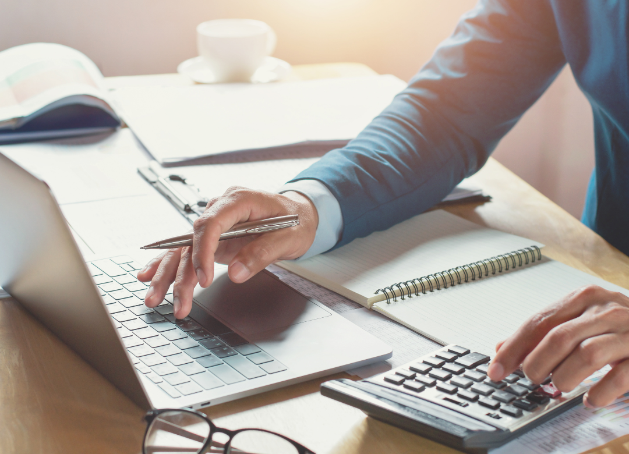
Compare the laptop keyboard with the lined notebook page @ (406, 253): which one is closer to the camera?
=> the laptop keyboard
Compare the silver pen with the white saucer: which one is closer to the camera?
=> the silver pen
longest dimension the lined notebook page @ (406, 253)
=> 21.3 centimeters
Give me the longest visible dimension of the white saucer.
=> 15.9 centimeters
